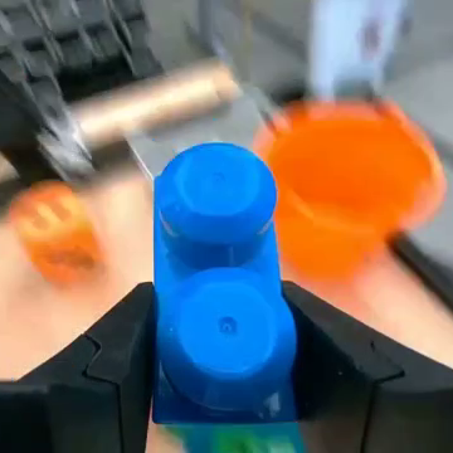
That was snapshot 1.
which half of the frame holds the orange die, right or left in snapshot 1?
left
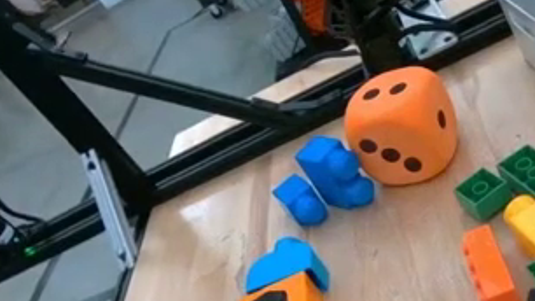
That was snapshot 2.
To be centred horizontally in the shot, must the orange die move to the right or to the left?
left
